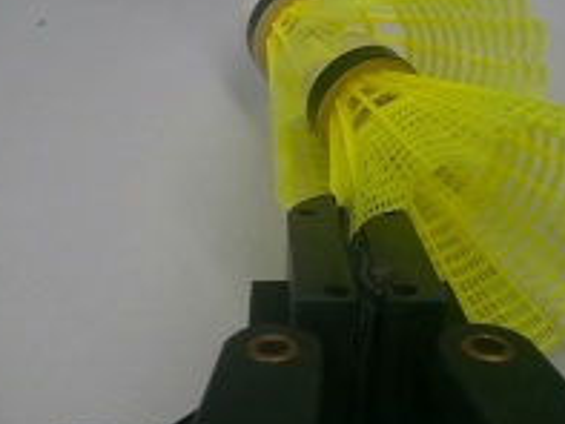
So how far away from us is the point at <457, 256> in this picture?
13.1 cm from the camera.
how far is the point at <96, 144> from the point at <296, 127> in real life
My estimate is 6.7 cm.
Depth estimate for the point at <488, 262>, please.
Approximately 13.2 cm.
Estimate depth: the point at <296, 127>.
Maybe 13.2 cm.
Checking: how far is the point at <423, 290> from my camera right now?
Around 7.8 cm.
From this vantage point, how far off is the point at <61, 224>?
It's roughly 15.6 cm from the lens.
